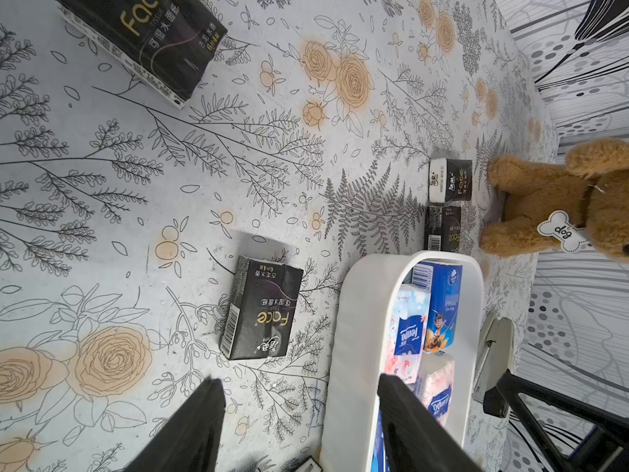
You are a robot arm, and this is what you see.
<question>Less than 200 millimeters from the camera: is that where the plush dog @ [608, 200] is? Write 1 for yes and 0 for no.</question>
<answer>0</answer>
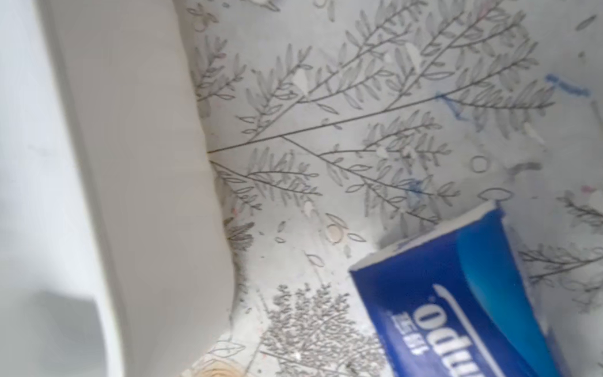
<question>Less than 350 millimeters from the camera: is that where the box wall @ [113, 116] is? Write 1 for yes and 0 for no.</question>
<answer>1</answer>
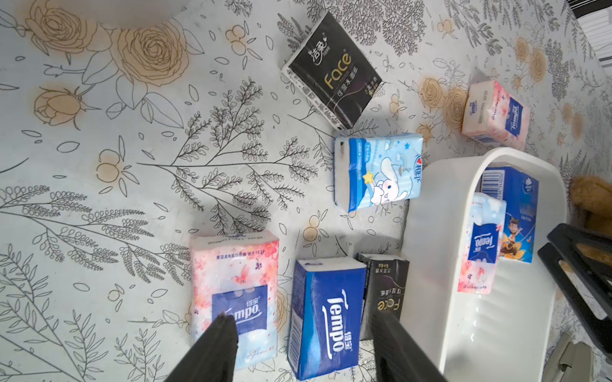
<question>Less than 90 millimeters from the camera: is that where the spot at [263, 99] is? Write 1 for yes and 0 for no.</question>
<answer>0</answer>
